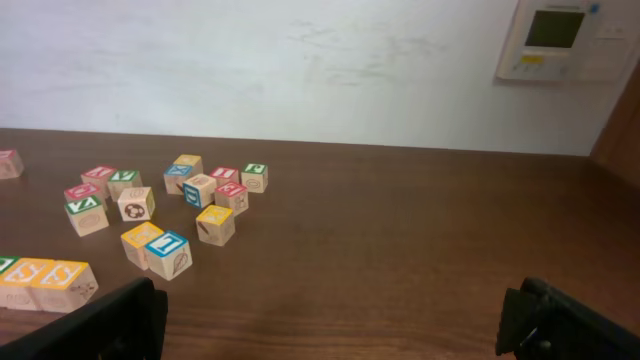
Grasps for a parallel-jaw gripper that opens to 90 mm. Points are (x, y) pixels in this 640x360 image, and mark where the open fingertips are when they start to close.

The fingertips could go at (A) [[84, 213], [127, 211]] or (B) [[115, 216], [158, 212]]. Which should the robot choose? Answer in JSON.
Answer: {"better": "B", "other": "finger_hits_object"}

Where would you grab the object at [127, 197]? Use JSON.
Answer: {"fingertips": [[115, 211], [161, 209]]}

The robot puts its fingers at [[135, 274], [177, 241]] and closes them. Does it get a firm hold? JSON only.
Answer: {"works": true}

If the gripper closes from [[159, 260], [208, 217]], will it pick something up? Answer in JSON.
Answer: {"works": false, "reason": "finger_hits_object"}

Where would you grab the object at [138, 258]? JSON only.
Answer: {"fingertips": [[123, 283], [180, 232]]}

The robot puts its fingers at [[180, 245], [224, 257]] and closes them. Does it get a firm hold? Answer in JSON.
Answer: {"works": false, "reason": "misses"}

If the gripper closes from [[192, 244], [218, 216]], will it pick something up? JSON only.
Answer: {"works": true}

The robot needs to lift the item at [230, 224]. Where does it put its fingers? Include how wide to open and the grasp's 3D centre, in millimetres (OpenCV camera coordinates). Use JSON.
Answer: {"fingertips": [[192, 224], [241, 239]], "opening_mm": 65, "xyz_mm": [-114, 59, 368]}

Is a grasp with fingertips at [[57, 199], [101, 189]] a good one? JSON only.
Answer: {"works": false, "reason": "misses"}

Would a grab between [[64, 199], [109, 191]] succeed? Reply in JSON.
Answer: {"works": false, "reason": "slips"}

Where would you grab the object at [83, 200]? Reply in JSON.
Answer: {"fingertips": [[59, 220], [116, 206]]}

